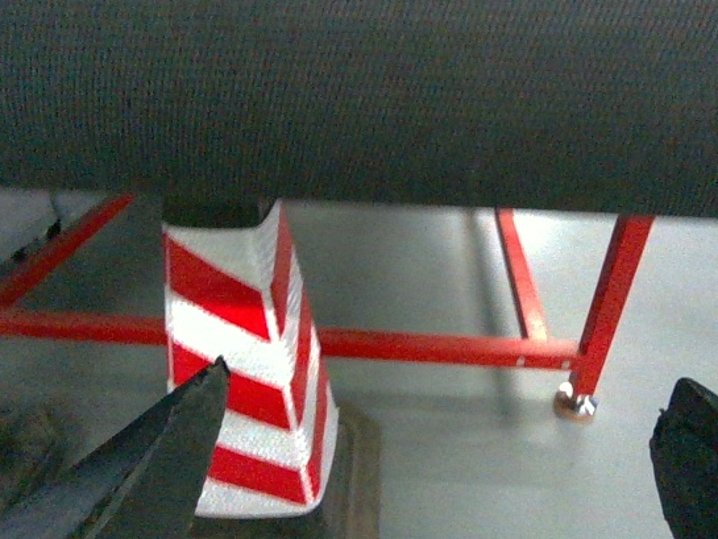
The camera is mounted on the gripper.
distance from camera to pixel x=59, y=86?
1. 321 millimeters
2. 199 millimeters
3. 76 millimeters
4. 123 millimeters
4
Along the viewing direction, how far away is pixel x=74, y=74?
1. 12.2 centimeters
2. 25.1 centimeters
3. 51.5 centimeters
1
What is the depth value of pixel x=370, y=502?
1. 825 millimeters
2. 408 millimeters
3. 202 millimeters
1
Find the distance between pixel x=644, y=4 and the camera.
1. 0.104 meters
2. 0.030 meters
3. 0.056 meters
1
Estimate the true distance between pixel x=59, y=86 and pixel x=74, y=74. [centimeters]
0.5 centimeters
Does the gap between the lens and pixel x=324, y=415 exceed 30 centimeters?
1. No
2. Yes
2
